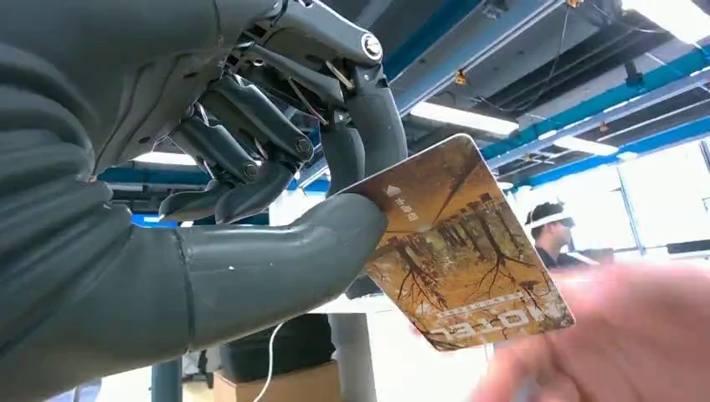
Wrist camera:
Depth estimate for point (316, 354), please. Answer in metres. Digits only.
0.715

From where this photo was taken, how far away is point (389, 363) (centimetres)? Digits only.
47.1

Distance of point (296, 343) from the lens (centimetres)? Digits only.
70.5

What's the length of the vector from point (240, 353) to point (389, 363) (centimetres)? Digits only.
34.2

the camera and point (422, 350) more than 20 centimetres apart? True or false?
True.

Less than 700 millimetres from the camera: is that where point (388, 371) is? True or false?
True.

